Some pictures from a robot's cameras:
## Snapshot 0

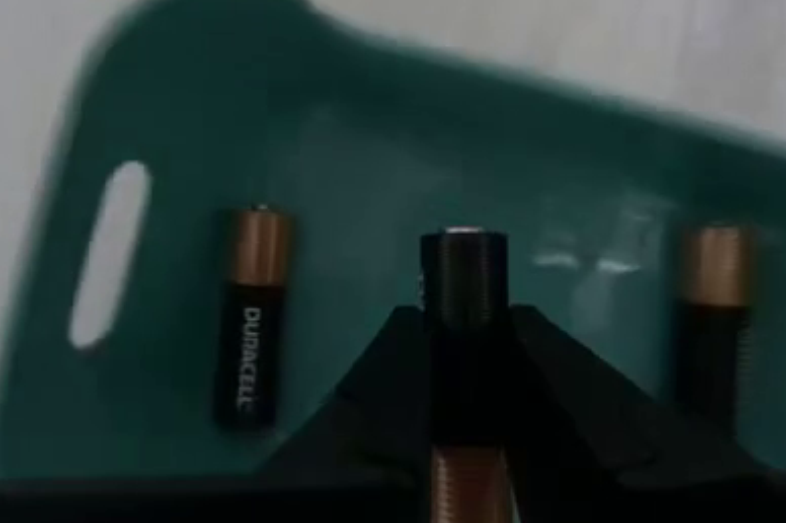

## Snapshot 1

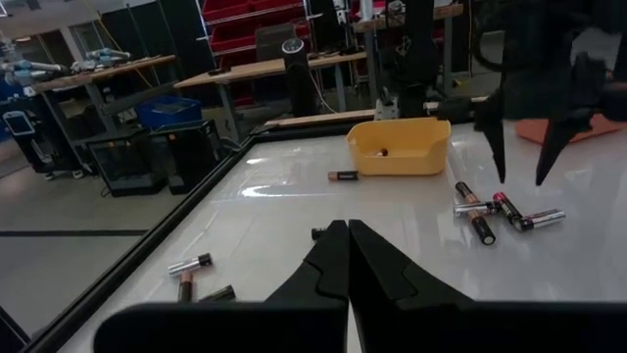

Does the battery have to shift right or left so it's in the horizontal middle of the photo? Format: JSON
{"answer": "left"}
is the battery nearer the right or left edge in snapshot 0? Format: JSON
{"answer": "left"}
